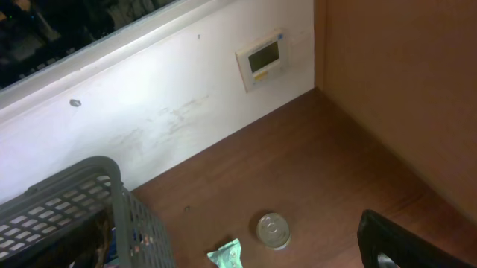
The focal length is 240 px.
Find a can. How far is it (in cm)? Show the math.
Position in the image: (273, 234)
Opposite edges: (261, 218), (287, 244)
Size in the image = sqrt((287 - 261)^2 + (244 - 218)^2) = 37 px
True size ≈ 7.7 cm
Depth = focal length * true size / size in the image = 240 * 7.7 / 37 = 49.9 cm
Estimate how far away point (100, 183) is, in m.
0.48
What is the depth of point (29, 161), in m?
0.51
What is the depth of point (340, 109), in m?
0.71
